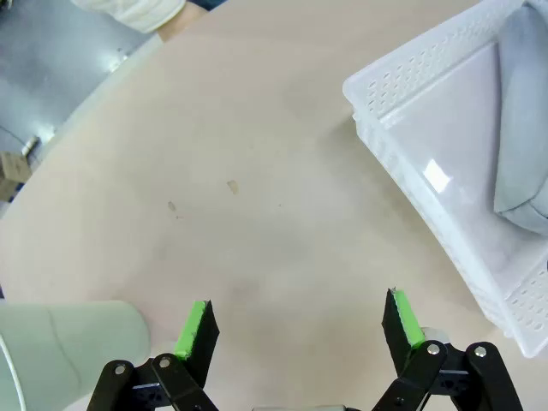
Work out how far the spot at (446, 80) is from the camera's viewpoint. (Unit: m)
0.235

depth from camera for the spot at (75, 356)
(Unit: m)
0.157

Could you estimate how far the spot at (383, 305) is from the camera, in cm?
23.0

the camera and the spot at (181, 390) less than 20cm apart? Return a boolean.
True

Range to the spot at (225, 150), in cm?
26.4

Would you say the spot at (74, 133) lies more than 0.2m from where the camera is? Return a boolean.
True

